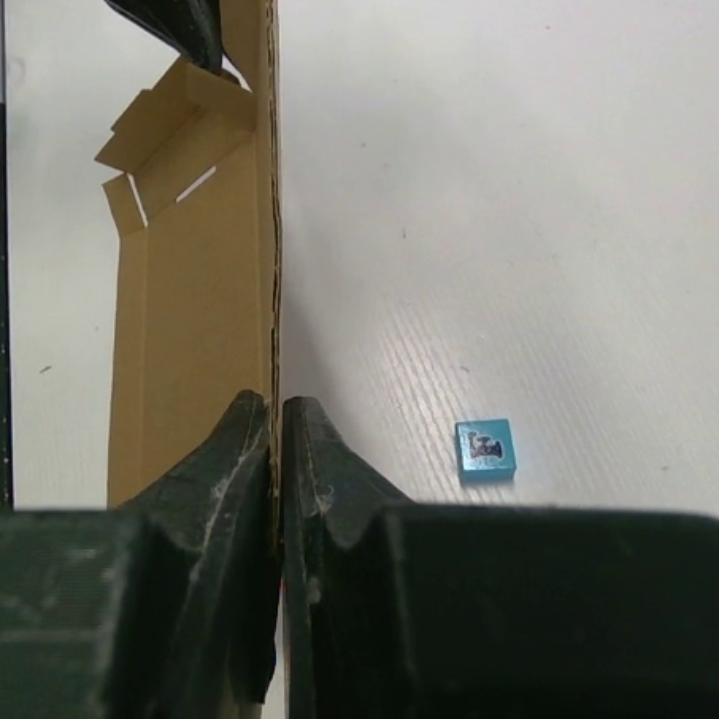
Laying a cloth over one half of the frame, right or left, which half leaves the small blue cube near x=484, y=445 uncovered?

left

Suppose a camera move to centre the small blue cube near x=484, y=445 is too large. Which side of centre will the small blue cube near x=484, y=445 end up on, right or left?

left

